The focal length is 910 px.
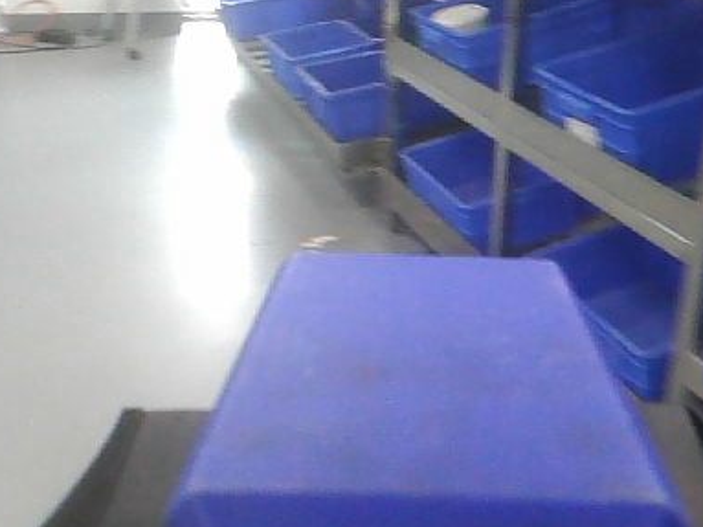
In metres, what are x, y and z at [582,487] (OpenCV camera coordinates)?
(0.020, 0.019, 0.078)

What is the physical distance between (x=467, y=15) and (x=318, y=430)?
2198 mm

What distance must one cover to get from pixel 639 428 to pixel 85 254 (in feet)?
8.53

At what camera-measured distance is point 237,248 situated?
8.563ft

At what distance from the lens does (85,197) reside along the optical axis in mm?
2930

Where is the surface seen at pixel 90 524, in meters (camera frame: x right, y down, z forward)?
(-0.025, 0.025, 0.092)

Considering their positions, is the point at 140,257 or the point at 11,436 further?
the point at 140,257

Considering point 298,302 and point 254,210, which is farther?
point 254,210

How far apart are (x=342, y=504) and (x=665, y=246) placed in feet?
4.74

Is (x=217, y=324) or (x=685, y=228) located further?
(x=217, y=324)

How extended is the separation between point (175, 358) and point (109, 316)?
26.7cm

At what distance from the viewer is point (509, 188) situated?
1.96 metres

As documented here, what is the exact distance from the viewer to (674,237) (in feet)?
4.66

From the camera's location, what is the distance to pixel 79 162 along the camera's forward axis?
126.50 inches

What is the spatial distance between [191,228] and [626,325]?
54.15 inches

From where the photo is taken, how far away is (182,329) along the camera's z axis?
2.22 metres

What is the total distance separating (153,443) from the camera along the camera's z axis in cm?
10.3

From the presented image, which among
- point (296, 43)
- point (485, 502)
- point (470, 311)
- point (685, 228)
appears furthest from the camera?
point (296, 43)

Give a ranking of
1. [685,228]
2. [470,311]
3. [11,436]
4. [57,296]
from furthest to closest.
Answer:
[57,296], [11,436], [685,228], [470,311]

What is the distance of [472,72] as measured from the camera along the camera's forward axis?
81.78 inches

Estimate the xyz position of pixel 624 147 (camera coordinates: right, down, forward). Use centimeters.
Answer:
(47.2, -20.0, 154.0)

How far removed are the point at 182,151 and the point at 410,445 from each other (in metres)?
3.31

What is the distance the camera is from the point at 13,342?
2170 millimetres
